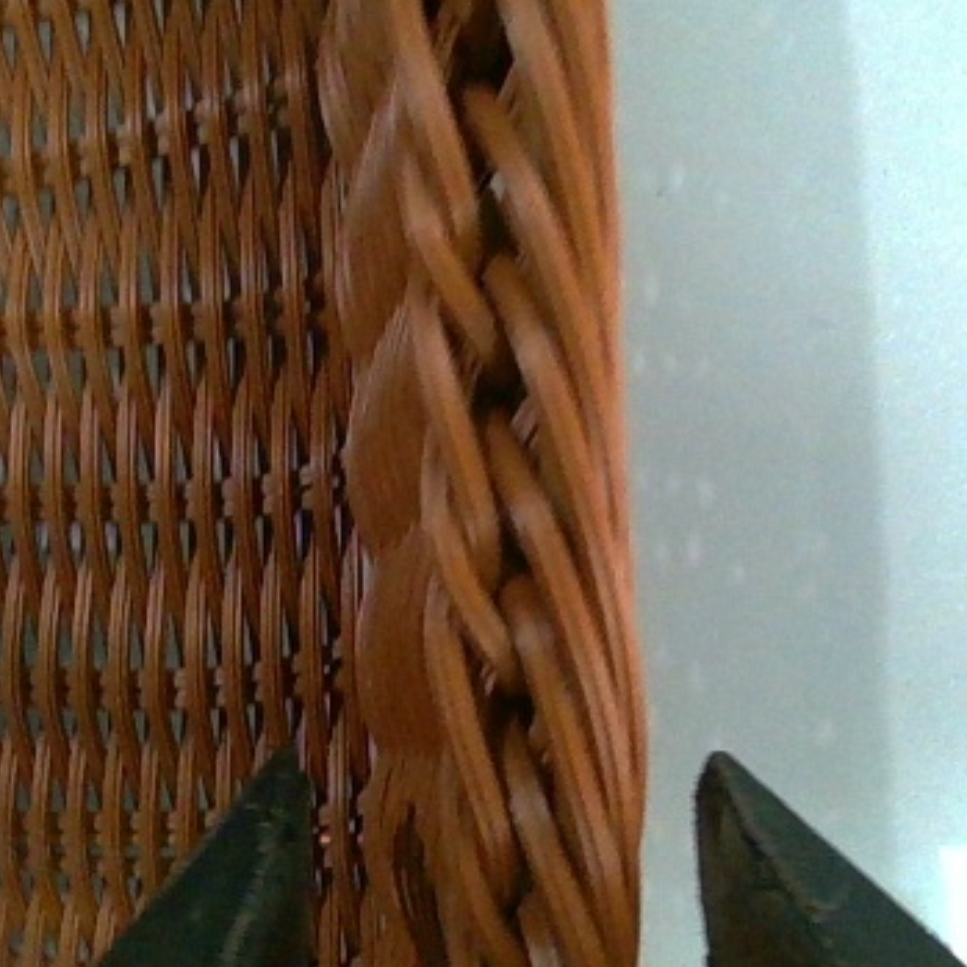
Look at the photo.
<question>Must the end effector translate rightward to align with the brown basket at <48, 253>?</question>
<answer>no</answer>
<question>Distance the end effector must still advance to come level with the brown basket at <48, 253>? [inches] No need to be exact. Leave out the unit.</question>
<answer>3</answer>
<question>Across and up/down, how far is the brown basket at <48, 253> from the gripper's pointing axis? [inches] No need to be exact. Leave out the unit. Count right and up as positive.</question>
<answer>[-2, 1]</answer>
